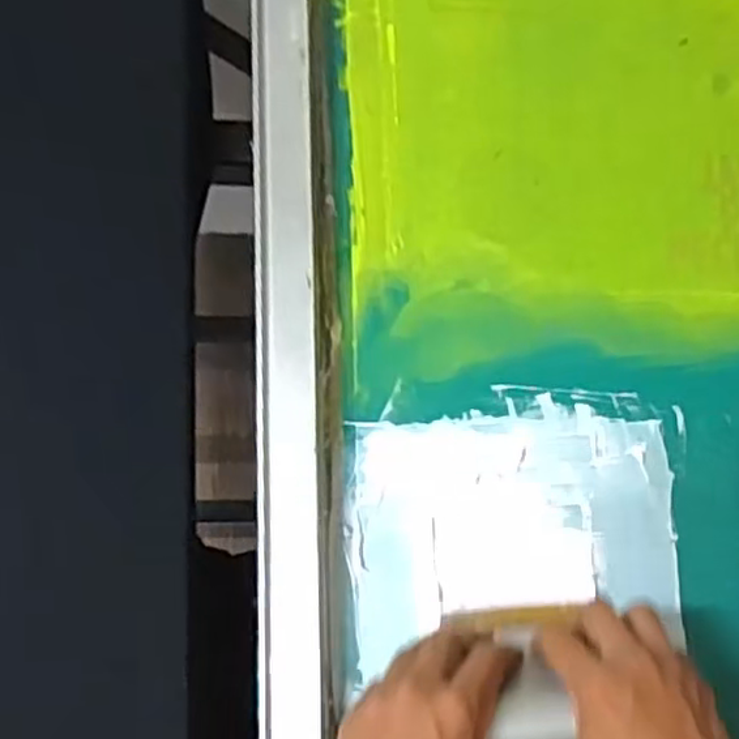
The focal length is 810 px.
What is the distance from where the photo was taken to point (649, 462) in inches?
20.35

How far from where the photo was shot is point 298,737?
17.76 inches

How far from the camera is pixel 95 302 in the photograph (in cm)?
66.5

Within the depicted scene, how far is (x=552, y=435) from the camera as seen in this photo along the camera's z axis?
52.9cm

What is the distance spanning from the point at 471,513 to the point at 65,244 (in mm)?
346

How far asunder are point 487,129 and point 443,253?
0.096 meters

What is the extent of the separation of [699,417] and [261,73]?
0.360 metres

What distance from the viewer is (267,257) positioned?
55.8 cm

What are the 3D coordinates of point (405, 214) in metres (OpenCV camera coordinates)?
(0.032, -0.096, 0.589)

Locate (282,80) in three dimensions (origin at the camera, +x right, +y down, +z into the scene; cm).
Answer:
(-4.4, -17.1, 59.6)

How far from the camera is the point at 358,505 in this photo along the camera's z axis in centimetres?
52.1

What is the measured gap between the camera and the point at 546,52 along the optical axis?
618 mm

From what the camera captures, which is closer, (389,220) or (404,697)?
(404,697)

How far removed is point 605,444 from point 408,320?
0.154 meters

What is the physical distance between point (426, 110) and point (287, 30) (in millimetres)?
96

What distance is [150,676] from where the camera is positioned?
24.41 inches

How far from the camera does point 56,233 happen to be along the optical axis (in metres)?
0.653

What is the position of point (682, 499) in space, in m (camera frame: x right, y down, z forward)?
(0.209, 0.085, 0.507)

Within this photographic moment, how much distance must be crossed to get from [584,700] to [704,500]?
0.679 feet
